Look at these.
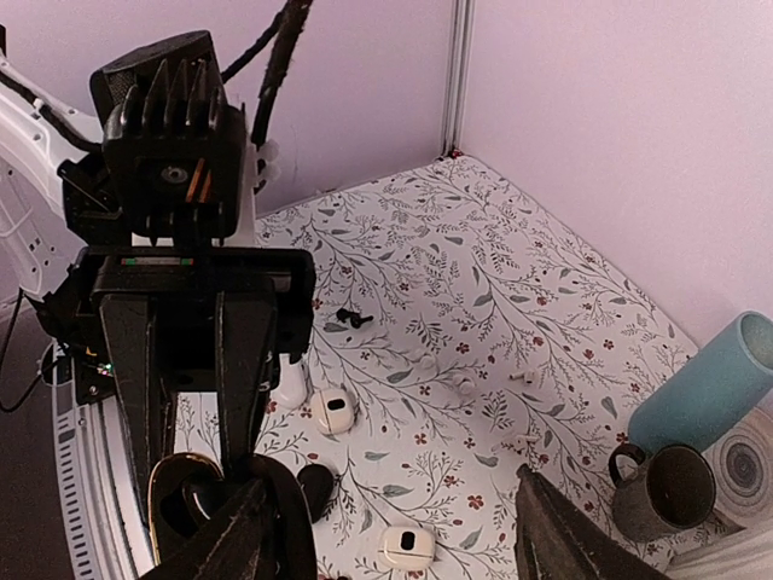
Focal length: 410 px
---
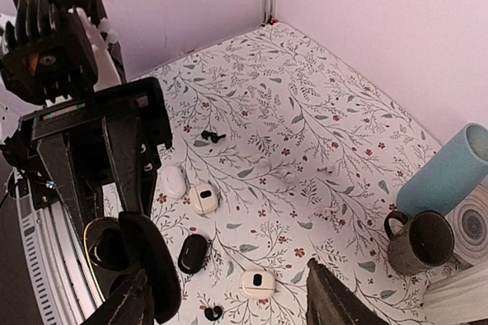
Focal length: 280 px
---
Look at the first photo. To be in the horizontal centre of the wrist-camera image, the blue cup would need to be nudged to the left.
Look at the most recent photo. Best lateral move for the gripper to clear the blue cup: left.
